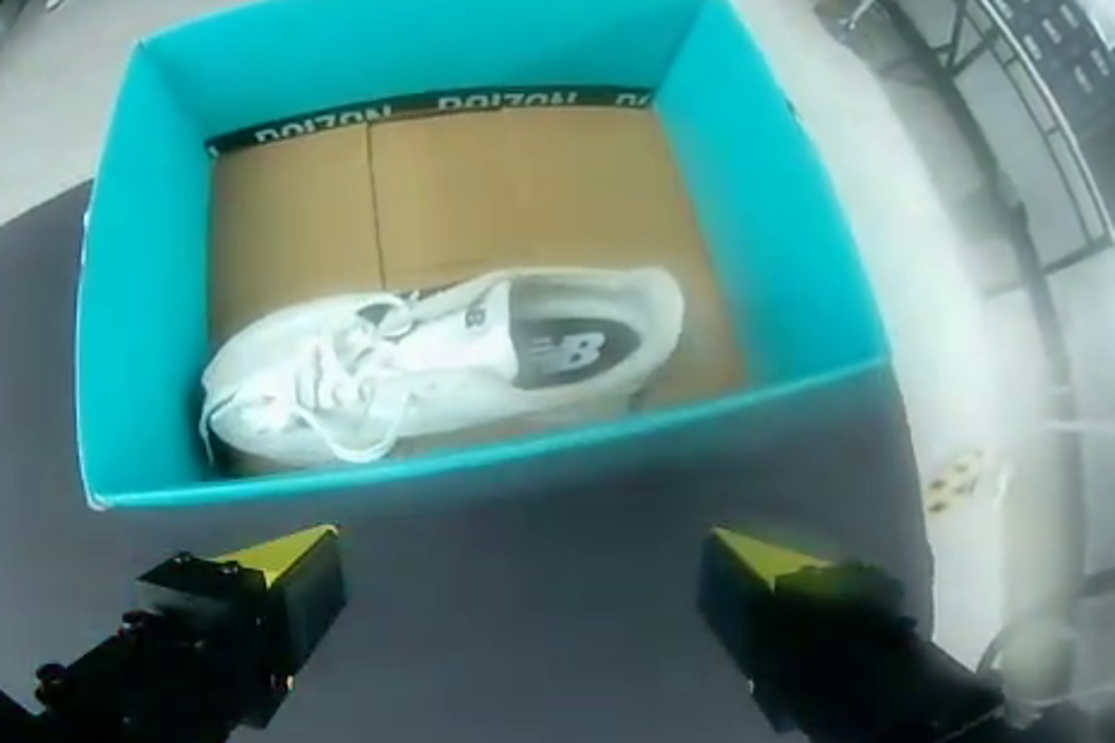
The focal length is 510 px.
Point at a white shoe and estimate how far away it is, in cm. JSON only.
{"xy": [440, 358], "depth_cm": 24.0}
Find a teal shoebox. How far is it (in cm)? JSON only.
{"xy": [137, 300], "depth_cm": 22.2}
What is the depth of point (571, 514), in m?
0.334
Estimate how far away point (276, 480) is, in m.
0.167
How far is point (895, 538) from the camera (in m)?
0.362
